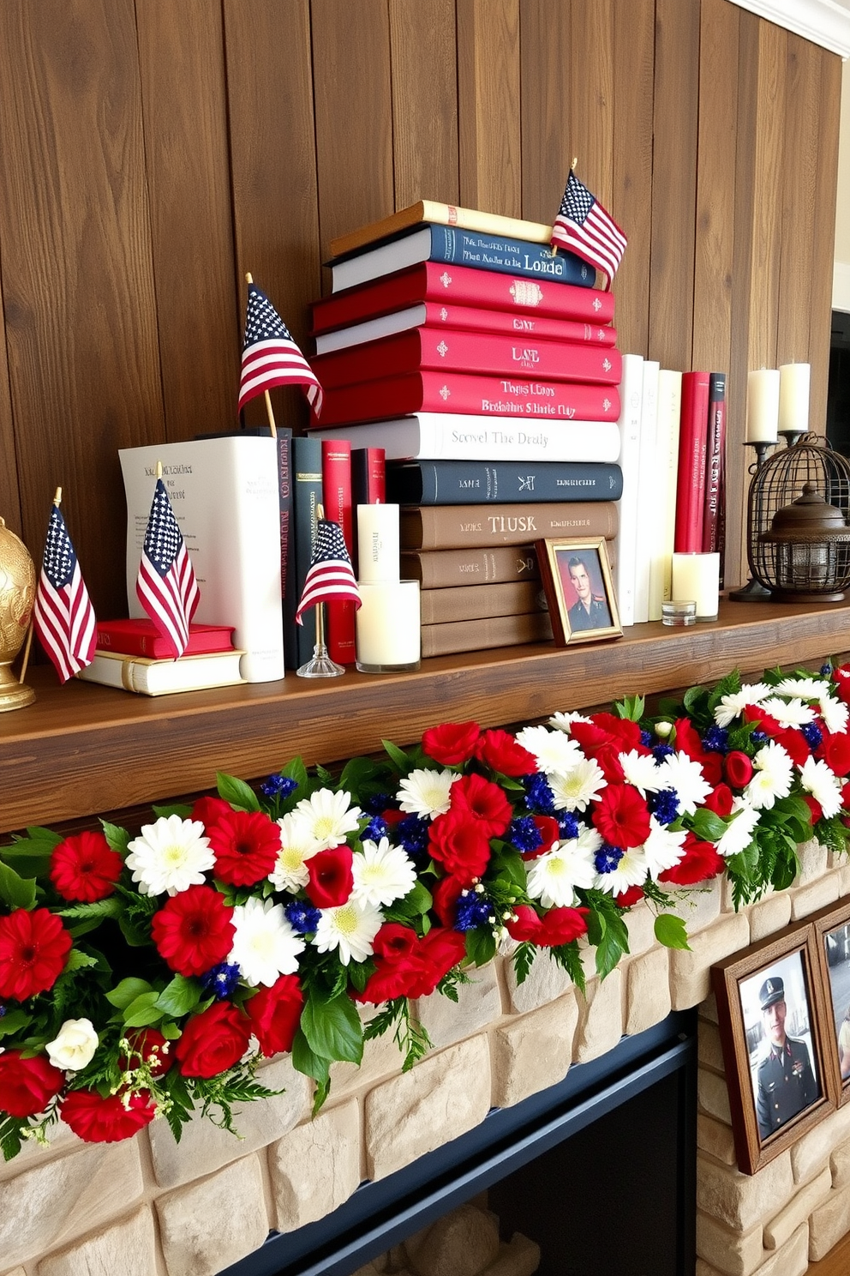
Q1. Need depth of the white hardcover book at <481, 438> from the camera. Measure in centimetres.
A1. around 100.9cm

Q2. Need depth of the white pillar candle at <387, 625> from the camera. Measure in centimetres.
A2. around 94.1cm

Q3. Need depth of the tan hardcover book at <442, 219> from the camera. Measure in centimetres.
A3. around 97.2cm

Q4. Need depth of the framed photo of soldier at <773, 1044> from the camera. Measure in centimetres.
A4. around 134.6cm

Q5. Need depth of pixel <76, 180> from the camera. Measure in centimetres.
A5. around 95.6cm

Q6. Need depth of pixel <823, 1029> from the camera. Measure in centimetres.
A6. around 141.1cm

